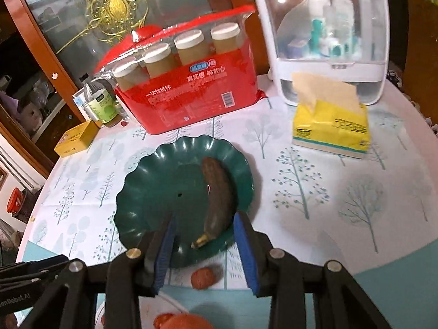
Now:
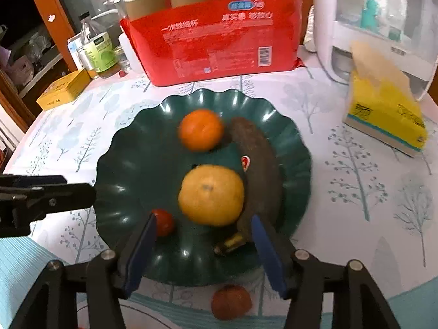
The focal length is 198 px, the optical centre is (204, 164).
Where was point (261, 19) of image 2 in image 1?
[217, 74]
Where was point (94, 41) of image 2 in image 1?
[96, 98]
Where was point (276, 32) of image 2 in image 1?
[232, 80]
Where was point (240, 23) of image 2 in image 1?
[202, 80]
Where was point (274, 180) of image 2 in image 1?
[224, 199]
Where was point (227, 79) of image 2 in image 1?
[203, 122]
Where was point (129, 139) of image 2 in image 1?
[136, 180]
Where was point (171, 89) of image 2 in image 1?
[163, 136]
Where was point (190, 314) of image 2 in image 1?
[181, 290]
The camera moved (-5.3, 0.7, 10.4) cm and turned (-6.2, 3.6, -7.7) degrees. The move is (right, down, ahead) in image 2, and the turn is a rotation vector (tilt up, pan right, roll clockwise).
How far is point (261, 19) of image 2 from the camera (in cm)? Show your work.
Same point in image 1: (217, 74)
Lens distortion: too large to triangulate
Depth by eye ≈ 22.0 cm
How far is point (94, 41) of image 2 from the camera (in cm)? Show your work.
Same point in image 1: (96, 98)
Lens distortion: too large to triangulate
Depth by eye ≈ 35.8 cm
